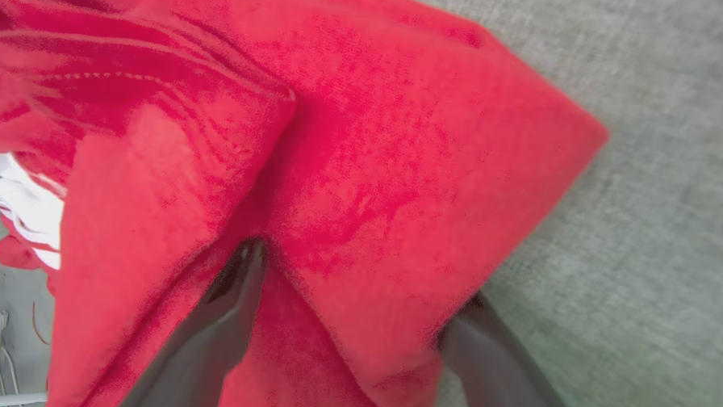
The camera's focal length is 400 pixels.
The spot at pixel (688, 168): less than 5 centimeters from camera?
No
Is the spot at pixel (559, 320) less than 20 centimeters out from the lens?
Yes
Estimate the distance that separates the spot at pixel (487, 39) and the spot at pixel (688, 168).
That's roughly 4.1 centimeters.
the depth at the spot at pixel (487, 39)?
Estimated at 8.1 centimeters.
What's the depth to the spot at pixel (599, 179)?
Approximately 7.3 centimeters.
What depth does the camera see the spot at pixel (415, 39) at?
Roughly 8.4 centimeters from the viewpoint.
